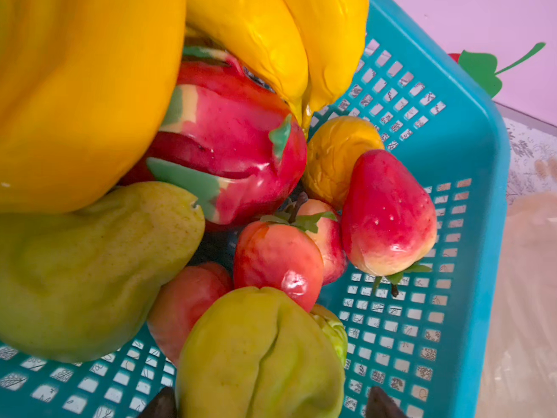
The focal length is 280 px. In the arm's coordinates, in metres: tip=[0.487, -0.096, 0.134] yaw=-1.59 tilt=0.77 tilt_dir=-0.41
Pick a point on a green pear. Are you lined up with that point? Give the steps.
Green pear: pixel (69, 275)
Where the gripper would land, going straight down: (270, 403)
Gap right in the image ≈ -0.068 m
Gap up in the image ≈ 0.041 m
Image right, in the arm's axes = (cos(yaw), sin(yaw)) = (cos(-1.59), sin(-1.59)) = (-0.019, -1.000)
Image up, in the arm's axes = (-sin(yaw), cos(yaw)) = (1.000, -0.019)
Move = gap right × image right + gap up × image up = -0.068 × (-0.019, -1.000) + 0.041 × (1.000, -0.019) = (0.042, 0.067) m
Goal = tip + move = (0.487, -0.096) + (0.042, 0.067) = (0.529, -0.029) m
Distance to move = √(0.042² + 0.067²) = 0.079 m
Lined up (within 0.02 m)? 0.079 ≥ 0.02, so no
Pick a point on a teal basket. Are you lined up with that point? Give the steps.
Teal basket: pixel (6, 414)
Where the gripper would land, going straight down: (270, 403)
Gap right in the image ≈ -0.079 m
Gap up in the image ≈ -0.001 m
Image right, in the arm's axes = (cos(yaw), sin(yaw)) = (cos(-1.59), sin(-1.59)) = (-0.019, -1.000)
Image up, in the arm's axes = (-sin(yaw), cos(yaw)) = (1.000, -0.019)
Move = gap right × image right + gap up × image up = -0.079 × (-0.019, -1.000) + (-0.001) × (1.000, -0.019) = (0.001, 0.079) m
Goal = tip + move = (0.487, -0.096) + (0.001, 0.079) = (0.488, -0.017) m
Distance to move = √(0.001² + 0.079²) = 0.079 m
Lined up (within 0.02 m)? 0.079 ≥ 0.02, so no
